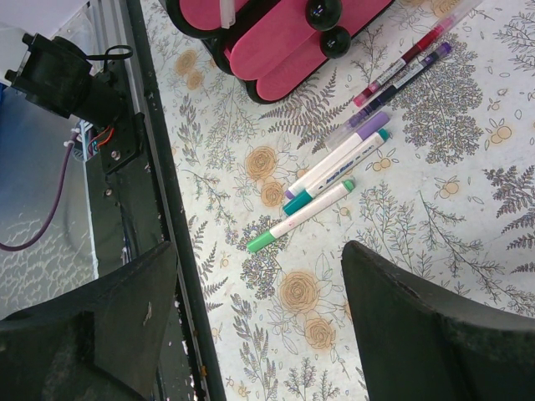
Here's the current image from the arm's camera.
(1) if the hand moves 10 cm straight ahead, does it still fall short of the red marker located at x=428, y=39
A: Yes
B: No
Solution: A: Yes
(2) The purple-capped marker located at x=374, y=124, relative to the gripper: left side or right side?
A: right
B: left
Solution: A: right
(3) hmm, the red marker located at x=428, y=39... left of my hand or right?
A: right
B: left
Solution: A: right
(4) How much farther forward along the approach axis is the purple-capped marker located at x=374, y=124 than the fingertips?
A: 71 cm
B: 20 cm
C: 37 cm
D: 10 cm
Solution: B: 20 cm
